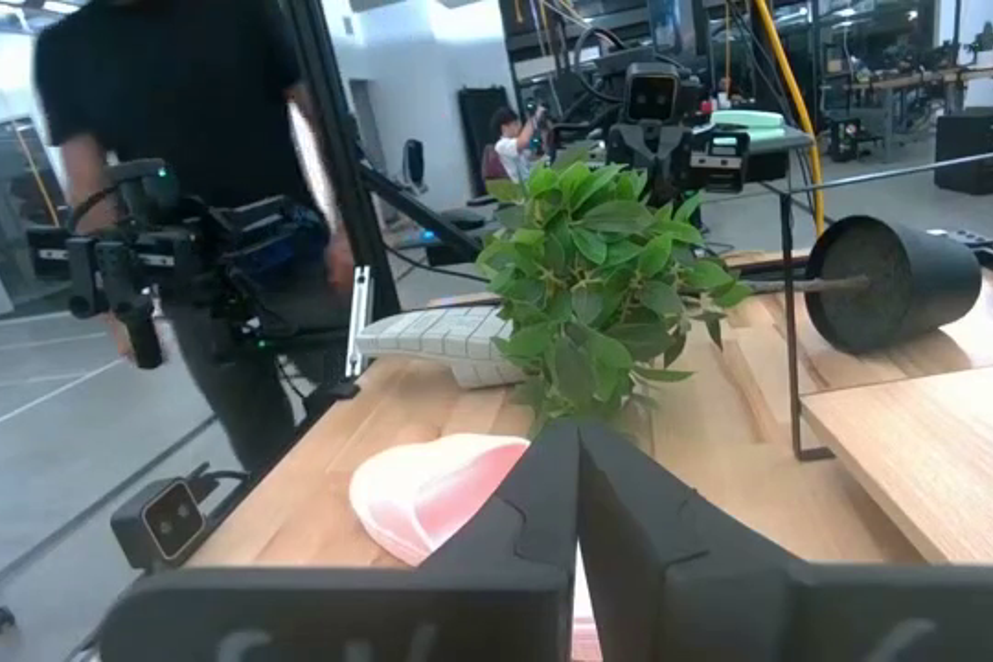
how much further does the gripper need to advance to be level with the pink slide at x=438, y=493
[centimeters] Approx. 20.5 cm.
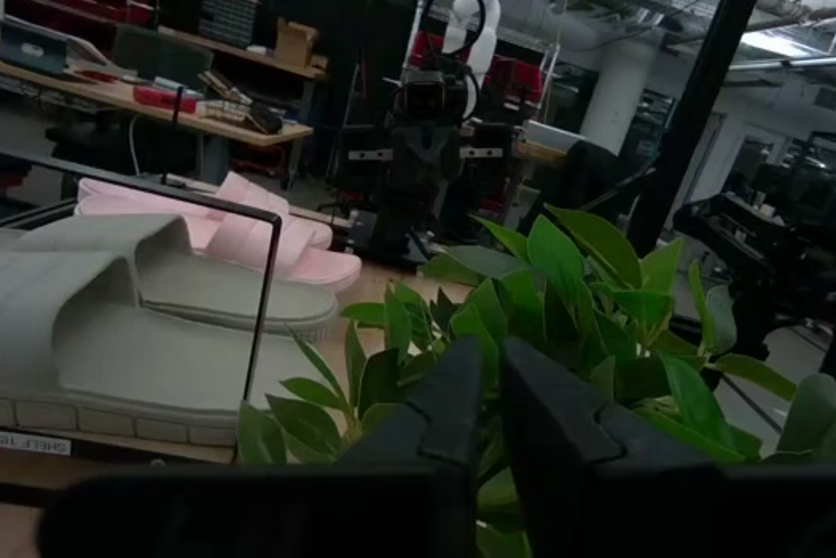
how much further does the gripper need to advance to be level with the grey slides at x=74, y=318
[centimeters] Approx. 16.2 cm.
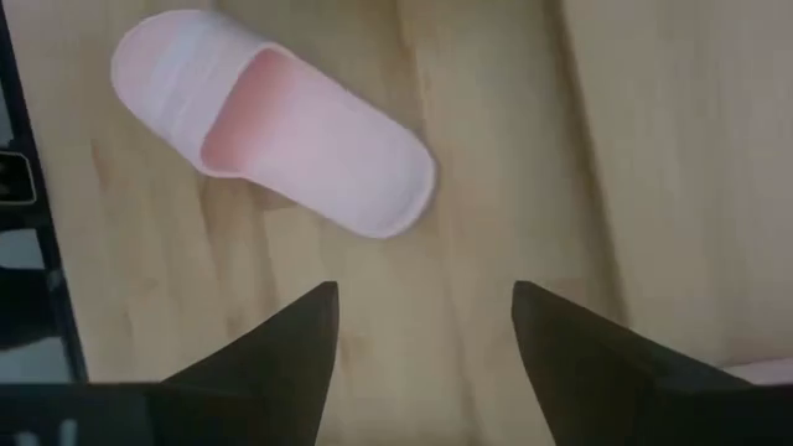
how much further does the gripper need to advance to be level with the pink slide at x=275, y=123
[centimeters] Approx. 18.4 cm.
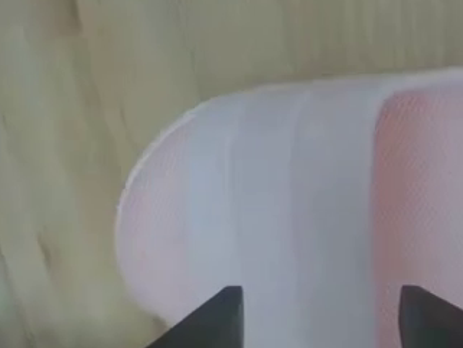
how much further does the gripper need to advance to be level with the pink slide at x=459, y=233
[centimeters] Approx. 4.7 cm.
